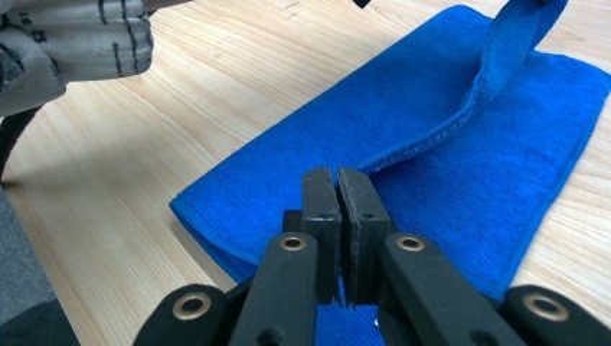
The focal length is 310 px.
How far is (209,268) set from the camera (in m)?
0.17

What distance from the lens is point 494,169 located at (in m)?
0.19

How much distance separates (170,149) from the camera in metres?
0.23

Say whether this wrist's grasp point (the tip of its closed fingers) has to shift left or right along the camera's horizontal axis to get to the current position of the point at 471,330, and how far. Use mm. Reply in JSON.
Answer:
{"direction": "right", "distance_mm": 16}

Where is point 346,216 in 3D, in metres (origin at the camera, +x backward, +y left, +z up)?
(-0.084, -0.011, -0.012)

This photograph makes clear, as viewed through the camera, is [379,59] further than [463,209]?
Yes

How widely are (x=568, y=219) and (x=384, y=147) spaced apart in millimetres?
109

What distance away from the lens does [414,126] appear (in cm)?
22.2

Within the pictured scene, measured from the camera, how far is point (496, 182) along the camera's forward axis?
18.7cm

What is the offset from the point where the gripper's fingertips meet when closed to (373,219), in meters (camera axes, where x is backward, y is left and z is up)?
(0.037, -0.008, -0.005)

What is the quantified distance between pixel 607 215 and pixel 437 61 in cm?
16.2

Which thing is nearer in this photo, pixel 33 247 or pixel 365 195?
pixel 365 195

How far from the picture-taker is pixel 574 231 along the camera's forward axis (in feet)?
0.54

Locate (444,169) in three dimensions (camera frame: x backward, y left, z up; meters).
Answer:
(-0.197, -0.088, 0.002)

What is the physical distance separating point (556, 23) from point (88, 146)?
1.391 ft

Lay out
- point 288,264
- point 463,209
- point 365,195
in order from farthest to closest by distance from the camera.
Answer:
point 463,209
point 365,195
point 288,264

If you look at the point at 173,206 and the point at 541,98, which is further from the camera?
the point at 541,98

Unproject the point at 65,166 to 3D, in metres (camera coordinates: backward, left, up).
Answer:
(-0.228, 0.175, 0.004)

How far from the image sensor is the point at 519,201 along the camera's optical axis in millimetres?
178

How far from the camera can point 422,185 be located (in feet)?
0.63

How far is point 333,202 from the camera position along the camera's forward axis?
0.09 meters

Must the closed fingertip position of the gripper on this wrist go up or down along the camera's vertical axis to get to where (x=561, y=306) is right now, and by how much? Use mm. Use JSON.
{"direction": "down", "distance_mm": 16}

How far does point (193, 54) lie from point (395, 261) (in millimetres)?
312

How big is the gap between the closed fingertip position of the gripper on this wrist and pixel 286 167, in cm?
9.7

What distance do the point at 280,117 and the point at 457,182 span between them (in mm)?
133

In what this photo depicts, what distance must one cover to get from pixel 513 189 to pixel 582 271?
0.05m

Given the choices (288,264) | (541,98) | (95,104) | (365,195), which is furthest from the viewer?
(95,104)
